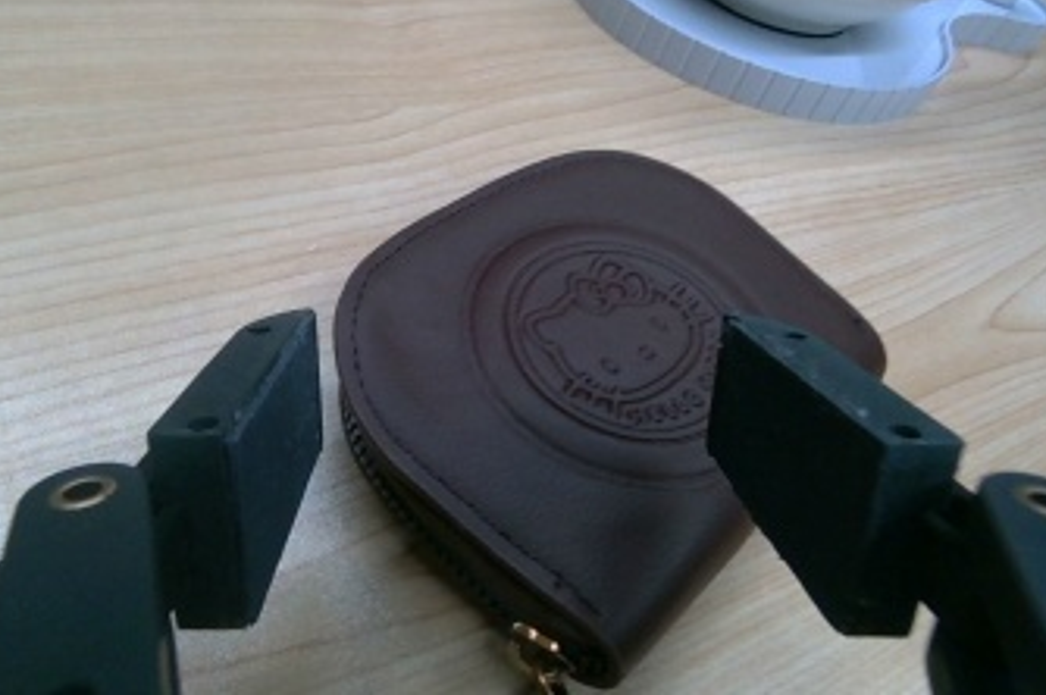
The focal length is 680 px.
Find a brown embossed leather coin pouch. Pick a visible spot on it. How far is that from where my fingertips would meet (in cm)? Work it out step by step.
Where the fingertips would meet: at (509, 365), depth ≈ 11.4 cm
Brown embossed leather coin pouch: at (530, 311), depth ≈ 13.4 cm
Forward = object depth - fingertip depth = 13.4 - 11.4 = 2.0 cm
Right of the fingertips ≈ 0.6 cm
Down from the fingertips ≈ -0.9 cm
Distance = √(forward² + right² + down²) = √(2.0² + 0.6² + (-0.9)²) = 2.3 cm
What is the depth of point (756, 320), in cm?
9.4
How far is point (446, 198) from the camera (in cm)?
19.0
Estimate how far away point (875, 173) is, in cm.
24.0
